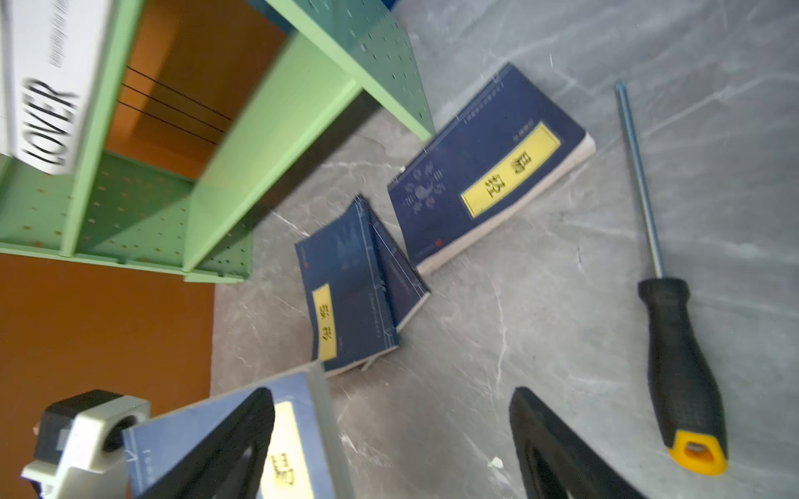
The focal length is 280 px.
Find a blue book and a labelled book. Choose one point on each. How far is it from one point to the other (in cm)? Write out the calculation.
Blue book: at (339, 264), depth: about 38.1 cm
Labelled book: at (56, 30), depth: about 18.3 cm
Difference across the image: about 21.8 cm
Depth difference = 38.1 - 18.3 = 19.8 cm
Straight-line distance = sqrt(difference across the image^2 + depth difference^2) = sqrt(21.8^2 + 19.8^2) = 29.4 cm
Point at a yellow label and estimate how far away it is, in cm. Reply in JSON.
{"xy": [537, 148], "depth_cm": 24.1}
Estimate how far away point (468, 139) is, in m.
0.298
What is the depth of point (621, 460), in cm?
18.3
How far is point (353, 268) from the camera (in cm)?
36.4
